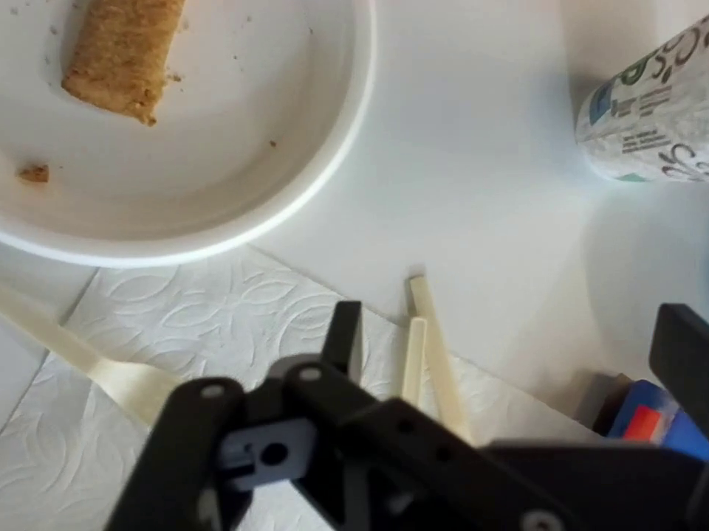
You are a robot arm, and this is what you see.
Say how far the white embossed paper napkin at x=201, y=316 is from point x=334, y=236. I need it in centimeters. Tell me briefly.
Roughly 8 centimetres in a straight line.

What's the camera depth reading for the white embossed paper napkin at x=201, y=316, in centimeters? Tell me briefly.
The camera is 28 centimetres from the white embossed paper napkin at x=201, y=316.

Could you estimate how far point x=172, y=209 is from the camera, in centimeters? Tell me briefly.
Roughly 27 centimetres from the viewpoint.

